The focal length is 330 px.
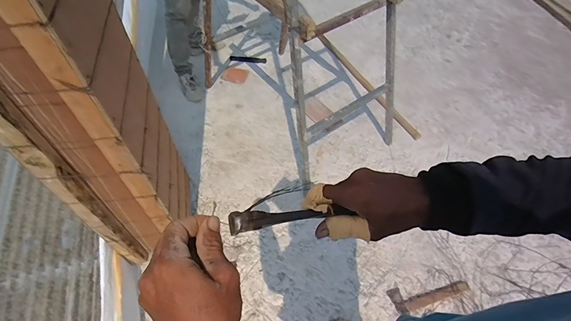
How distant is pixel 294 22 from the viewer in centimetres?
105.8

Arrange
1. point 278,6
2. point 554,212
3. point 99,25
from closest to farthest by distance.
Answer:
point 554,212
point 99,25
point 278,6

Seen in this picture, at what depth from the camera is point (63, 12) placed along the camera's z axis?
659 mm

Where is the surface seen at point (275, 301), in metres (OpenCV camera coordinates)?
(-0.040, 0.556, 1.320)

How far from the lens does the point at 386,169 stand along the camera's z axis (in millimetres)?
1682

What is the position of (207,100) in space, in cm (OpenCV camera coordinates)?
(-46.4, -35.4, 197.7)

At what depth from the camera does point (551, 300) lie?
0.306 metres

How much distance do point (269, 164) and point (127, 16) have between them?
1192 millimetres

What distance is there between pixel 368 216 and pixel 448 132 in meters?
1.641

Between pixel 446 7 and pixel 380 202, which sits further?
pixel 446 7

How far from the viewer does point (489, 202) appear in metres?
0.366

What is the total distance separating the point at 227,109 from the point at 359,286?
1151 millimetres

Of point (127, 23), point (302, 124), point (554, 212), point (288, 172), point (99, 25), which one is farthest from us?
point (127, 23)

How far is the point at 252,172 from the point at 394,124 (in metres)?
0.805

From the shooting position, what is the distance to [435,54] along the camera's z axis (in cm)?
219.3

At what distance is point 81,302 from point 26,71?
1565 mm

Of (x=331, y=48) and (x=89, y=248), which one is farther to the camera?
(x=331, y=48)

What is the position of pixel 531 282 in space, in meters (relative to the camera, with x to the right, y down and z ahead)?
(0.990, 0.491, 1.351)

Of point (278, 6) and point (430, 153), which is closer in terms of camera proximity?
point (278, 6)

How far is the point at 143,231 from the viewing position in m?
1.288

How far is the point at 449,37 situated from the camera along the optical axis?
2.298m

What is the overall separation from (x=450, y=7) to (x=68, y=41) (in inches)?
102.58

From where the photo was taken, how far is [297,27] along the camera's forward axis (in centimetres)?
106.3
